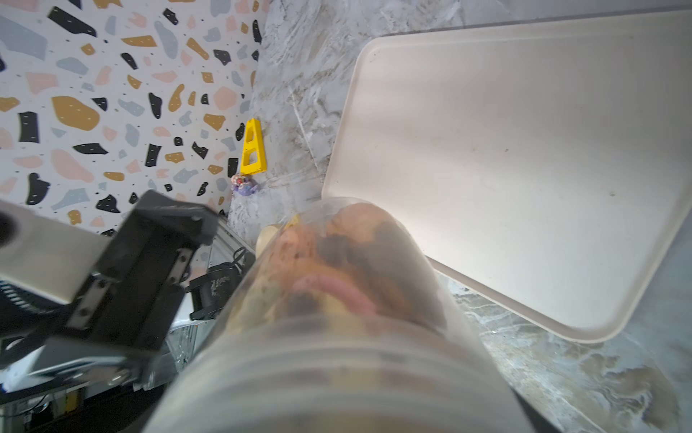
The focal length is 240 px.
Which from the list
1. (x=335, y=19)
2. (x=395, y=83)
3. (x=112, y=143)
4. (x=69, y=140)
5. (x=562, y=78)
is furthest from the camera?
(x=112, y=143)

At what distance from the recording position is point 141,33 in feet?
1.665

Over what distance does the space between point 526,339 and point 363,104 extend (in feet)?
1.176

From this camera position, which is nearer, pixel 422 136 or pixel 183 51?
pixel 422 136

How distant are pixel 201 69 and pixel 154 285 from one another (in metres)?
0.585

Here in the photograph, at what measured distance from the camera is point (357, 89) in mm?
402

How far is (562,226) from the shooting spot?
0.238 m

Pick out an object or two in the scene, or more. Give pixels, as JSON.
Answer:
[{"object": "jar", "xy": [337, 300]}]

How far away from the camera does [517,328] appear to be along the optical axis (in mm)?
261

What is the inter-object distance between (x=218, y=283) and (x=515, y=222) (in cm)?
46.0

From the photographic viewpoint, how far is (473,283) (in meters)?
0.285

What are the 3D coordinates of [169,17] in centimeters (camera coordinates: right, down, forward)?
(-37.5, -40.2, 52.9)

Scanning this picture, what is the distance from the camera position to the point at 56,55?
0.441 m

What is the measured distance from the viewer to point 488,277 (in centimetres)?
27.7

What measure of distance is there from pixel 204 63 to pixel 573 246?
0.770 meters

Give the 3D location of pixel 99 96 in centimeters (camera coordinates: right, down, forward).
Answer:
(-49.5, -22.5, 49.6)

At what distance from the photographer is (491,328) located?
276 mm

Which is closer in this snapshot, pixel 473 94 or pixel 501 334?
pixel 501 334
